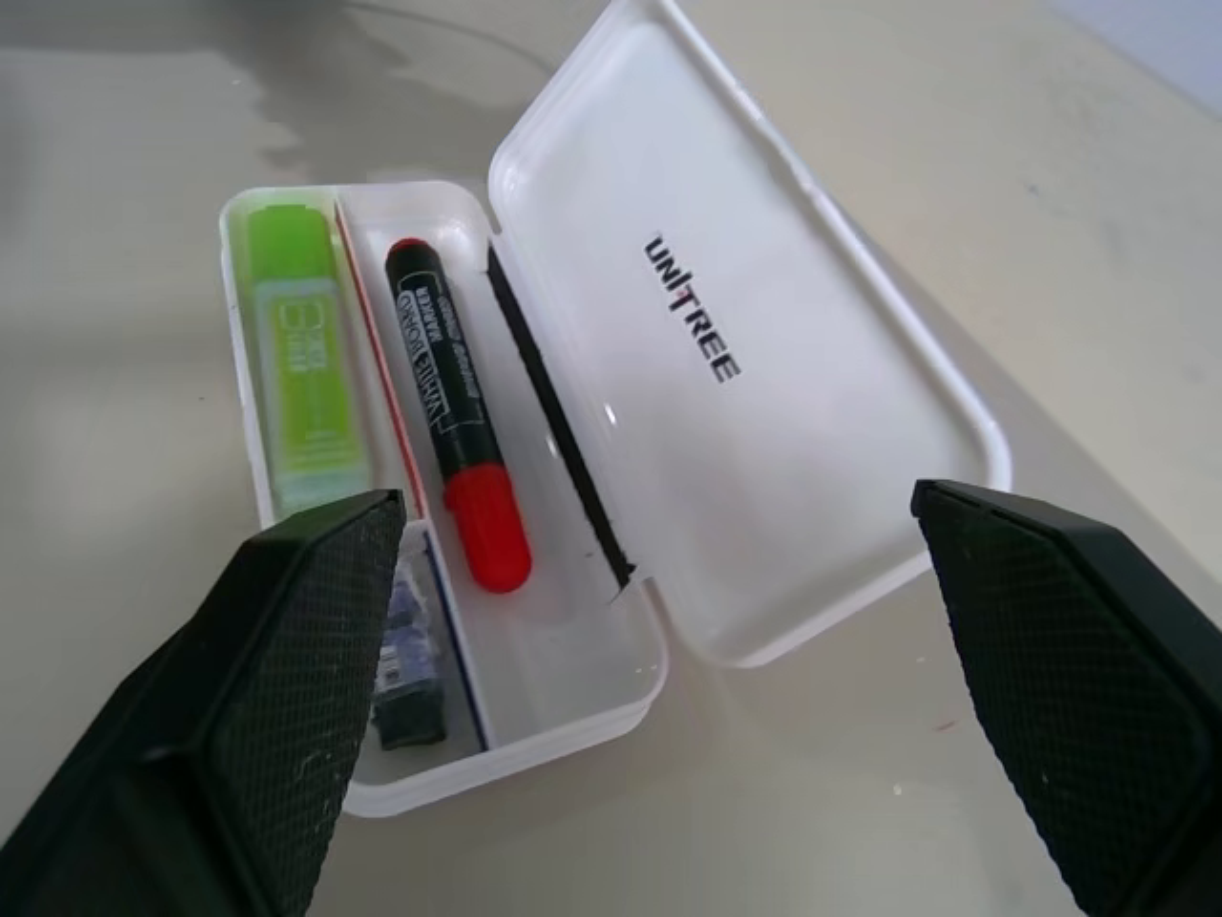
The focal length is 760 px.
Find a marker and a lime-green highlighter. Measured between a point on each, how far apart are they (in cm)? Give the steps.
Marker: at (482, 501), depth ≈ 21.1 cm
Lime-green highlighter: at (312, 421), depth ≈ 21.3 cm
Offset across the image ≈ 5.3 cm
Depth offset = 21.3 − 21.1 = 0.2 cm
Distance = √(offset across the image² + depth offset²) = √(5.3² + 0.2²) = 5.3 cm
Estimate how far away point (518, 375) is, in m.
0.257
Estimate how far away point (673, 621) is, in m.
0.213
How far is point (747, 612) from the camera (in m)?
0.184
